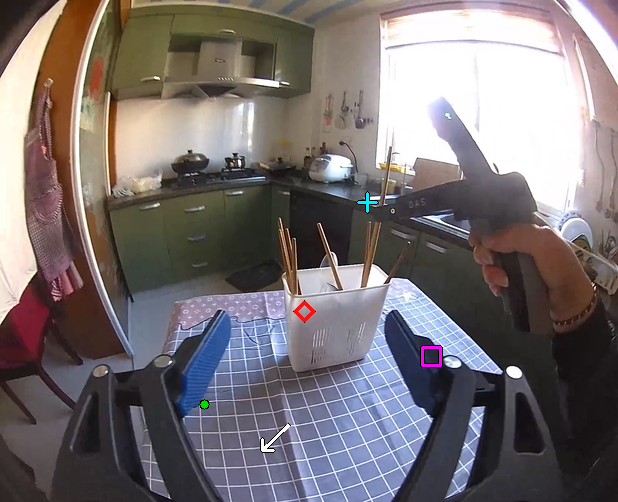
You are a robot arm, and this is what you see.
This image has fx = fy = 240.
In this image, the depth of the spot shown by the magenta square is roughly 8.0 cm.
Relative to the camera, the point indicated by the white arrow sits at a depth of 22.0 cm.
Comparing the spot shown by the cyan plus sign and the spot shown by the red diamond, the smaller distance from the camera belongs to the spot shown by the red diamond.
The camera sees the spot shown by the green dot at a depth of 27.3 cm.
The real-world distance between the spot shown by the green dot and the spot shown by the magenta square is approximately 33.3 cm.
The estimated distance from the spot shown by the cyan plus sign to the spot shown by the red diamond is 98.4 cm.
